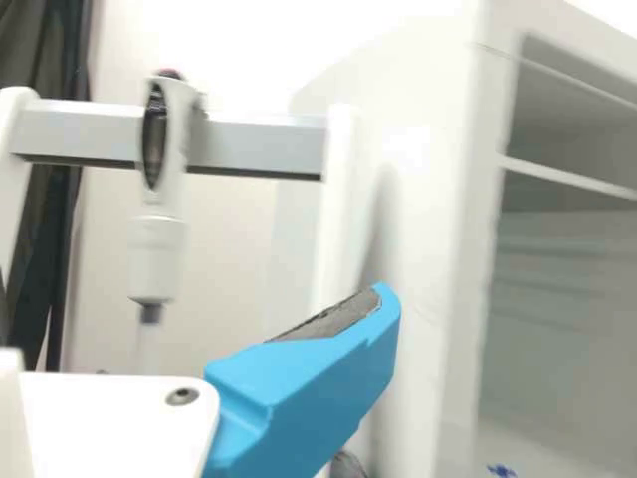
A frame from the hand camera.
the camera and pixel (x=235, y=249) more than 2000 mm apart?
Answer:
No.
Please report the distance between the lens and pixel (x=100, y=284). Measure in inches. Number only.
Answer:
45.9
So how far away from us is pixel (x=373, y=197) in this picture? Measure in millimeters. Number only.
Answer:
377
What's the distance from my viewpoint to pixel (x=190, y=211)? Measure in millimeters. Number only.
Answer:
1145
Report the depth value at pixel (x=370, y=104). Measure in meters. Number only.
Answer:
0.396
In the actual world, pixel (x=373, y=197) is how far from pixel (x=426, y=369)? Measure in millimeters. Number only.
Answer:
151
